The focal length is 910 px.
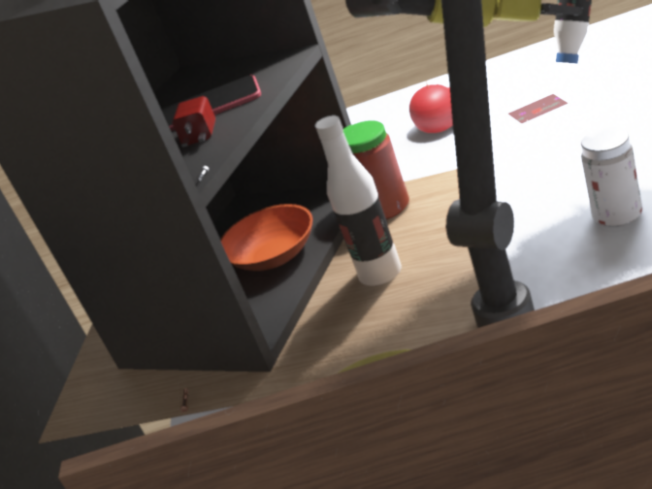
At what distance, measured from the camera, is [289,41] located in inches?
50.87

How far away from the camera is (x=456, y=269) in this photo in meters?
1.176

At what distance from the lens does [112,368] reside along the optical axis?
48.71 inches

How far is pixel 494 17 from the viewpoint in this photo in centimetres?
113.2

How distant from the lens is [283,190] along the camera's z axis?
1466 mm

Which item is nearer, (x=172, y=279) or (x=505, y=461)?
(x=505, y=461)

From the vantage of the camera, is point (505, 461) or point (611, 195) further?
point (611, 195)

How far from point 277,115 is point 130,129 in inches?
17.66

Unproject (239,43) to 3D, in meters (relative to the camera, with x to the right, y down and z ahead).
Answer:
(-0.126, -0.292, 1.324)

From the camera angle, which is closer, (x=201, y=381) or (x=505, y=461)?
(x=505, y=461)

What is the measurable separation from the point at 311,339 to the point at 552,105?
1.952 feet

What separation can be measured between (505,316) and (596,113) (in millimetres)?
513

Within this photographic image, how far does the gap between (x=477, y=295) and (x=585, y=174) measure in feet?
0.702

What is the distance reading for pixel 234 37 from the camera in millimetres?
1321

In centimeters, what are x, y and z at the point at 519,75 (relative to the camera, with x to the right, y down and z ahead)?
(33.7, -29.4, 158.4)

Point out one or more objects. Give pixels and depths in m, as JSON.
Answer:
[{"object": "jar", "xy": [610, 177], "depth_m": 1.098}, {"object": "bottle", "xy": [571, 31], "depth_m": 1.145}, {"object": "card", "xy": [537, 108], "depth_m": 1.462}]

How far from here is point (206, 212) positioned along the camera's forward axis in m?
1.014

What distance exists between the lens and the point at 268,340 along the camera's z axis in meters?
1.148
